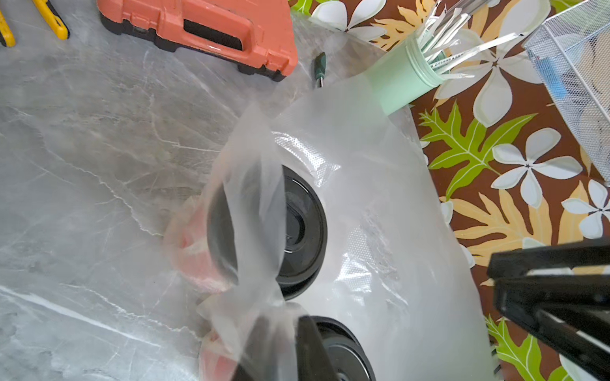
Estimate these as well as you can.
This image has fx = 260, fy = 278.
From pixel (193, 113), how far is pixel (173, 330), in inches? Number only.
9.7

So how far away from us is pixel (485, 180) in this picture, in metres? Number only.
0.668

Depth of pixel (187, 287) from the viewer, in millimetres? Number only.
289

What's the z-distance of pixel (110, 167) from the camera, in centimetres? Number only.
27.0

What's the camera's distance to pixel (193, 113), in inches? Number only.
13.6

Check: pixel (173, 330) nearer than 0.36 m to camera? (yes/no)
Yes.

